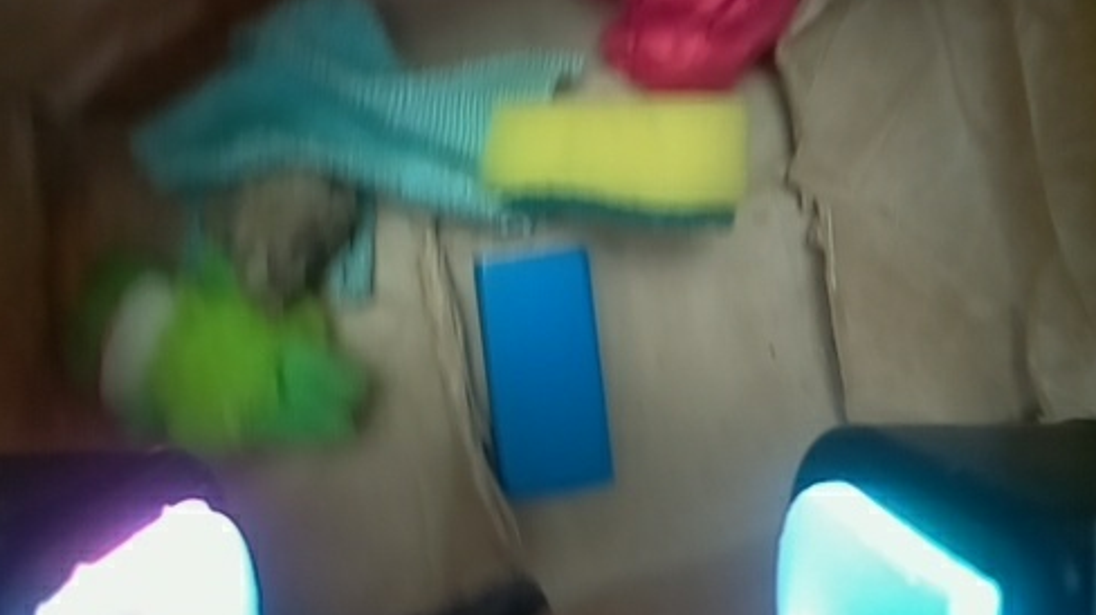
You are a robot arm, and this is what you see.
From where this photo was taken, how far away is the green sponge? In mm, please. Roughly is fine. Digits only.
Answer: 161
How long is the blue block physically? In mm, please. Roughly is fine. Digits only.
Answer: 62
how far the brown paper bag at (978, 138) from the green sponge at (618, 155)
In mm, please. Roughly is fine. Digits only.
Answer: 117
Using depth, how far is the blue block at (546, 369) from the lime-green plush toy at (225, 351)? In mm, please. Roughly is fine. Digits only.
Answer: 79
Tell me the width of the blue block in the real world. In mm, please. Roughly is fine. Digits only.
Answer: 29
